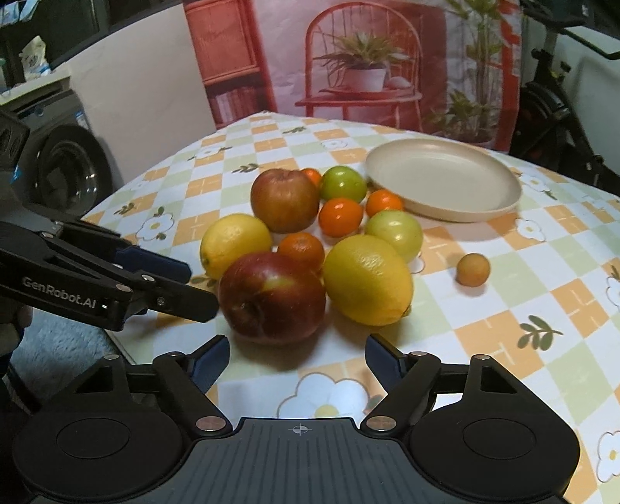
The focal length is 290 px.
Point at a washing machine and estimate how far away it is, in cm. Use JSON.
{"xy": [63, 172], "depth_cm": 89.0}
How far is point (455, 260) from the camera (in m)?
0.23
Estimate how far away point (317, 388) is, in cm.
17.0
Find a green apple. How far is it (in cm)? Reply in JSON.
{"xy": [399, 228], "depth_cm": 21.0}
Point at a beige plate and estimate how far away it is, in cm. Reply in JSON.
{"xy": [442, 179], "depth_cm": 31.8}
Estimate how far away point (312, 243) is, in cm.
22.7
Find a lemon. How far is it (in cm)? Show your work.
Location: (369, 280)
Edges: (333, 247), (402, 316)
Span in pixels = sqrt((402 - 333)^2 + (316 - 247)^2) = 98 px
True span ≈ 6.2 cm
Depth = focal length * true span / span in pixels = 290 * 6.2 / 98 = 18.3 cm
